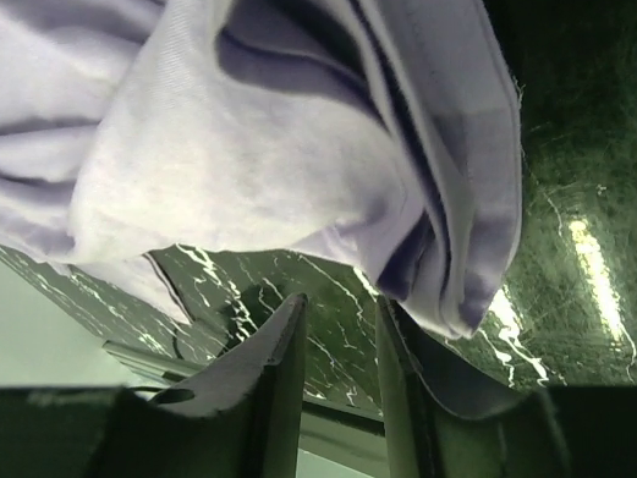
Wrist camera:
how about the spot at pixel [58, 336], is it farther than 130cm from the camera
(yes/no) No
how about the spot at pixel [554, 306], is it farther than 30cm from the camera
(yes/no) No
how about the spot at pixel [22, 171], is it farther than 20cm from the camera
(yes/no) Yes
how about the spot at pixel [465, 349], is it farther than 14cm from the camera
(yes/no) Yes
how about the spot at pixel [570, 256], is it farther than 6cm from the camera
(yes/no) Yes
